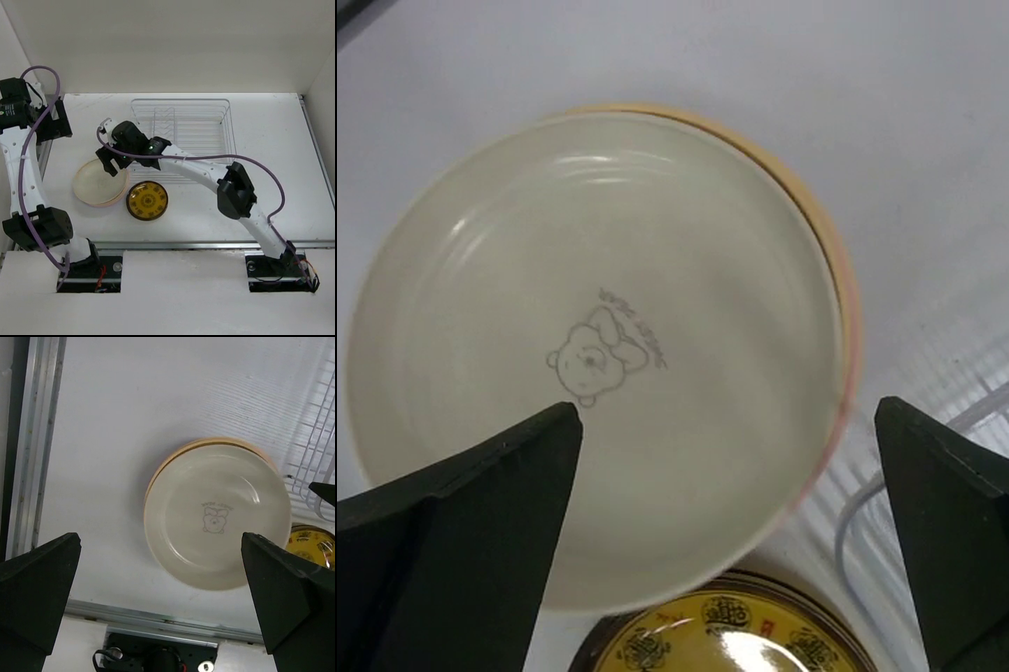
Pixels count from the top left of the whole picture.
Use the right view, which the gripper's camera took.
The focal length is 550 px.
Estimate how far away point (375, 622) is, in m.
0.068
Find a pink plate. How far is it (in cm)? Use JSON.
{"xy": [848, 329], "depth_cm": 22.7}
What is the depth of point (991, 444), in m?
0.242
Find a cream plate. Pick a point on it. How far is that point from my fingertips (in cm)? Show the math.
Where the fingertips would meet: pixel (721, 409), depth ≈ 14.9 cm
Cream plate: pixel (506, 280), depth ≈ 25.7 cm
Forward = object depth - fingertip depth = 25.7 - 14.9 = 10.8 cm
Right of the fingertips ≈ -10.5 cm
Down from the fingertips ≈ -4.6 cm
Straight-line distance = sqrt(forward^2 + right^2 + down^2) = sqrt(10.8^2 + (-10.5)^2 + (-4.6)^2) = 15.7 cm
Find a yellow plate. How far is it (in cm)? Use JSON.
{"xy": [717, 641], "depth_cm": 24.2}
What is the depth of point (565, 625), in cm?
26.4
